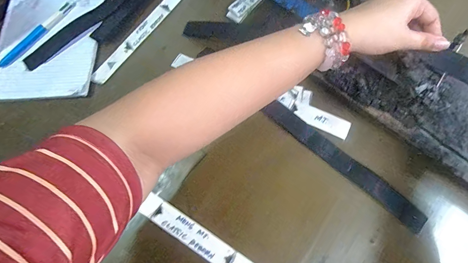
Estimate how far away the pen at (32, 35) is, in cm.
44.9
